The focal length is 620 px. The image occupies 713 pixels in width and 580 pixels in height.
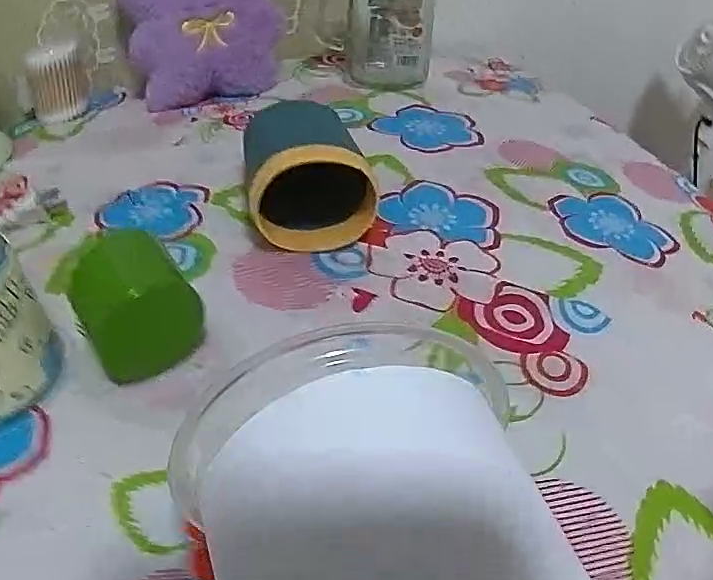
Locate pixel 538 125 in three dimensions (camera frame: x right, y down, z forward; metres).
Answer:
(0.147, -0.145, 0.492)

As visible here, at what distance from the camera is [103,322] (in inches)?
9.09

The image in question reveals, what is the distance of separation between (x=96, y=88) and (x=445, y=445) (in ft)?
1.99

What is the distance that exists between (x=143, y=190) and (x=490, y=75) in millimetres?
369

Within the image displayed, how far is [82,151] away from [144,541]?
372 millimetres

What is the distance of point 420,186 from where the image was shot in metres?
0.39

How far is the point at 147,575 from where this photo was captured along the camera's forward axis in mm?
185

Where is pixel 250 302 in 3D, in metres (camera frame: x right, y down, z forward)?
(-0.051, 0.005, 0.298)

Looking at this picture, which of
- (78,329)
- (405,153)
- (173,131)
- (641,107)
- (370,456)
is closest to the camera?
(370,456)

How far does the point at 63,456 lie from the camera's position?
0.23 metres

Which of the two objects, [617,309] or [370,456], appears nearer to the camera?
[370,456]

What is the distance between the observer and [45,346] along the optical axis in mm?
251

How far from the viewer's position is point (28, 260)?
0.34 meters

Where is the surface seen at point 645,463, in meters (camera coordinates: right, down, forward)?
(0.116, 0.065, 0.220)

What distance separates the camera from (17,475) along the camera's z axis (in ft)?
0.72

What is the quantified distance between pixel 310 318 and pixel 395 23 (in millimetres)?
339

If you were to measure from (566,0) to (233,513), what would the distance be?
2.556 ft

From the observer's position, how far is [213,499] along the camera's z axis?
0.11 meters

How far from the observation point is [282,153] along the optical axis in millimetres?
306

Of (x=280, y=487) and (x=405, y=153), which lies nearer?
(x=280, y=487)

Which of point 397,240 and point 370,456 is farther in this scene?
point 397,240

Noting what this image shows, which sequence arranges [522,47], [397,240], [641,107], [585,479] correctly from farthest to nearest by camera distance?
[641,107], [522,47], [397,240], [585,479]
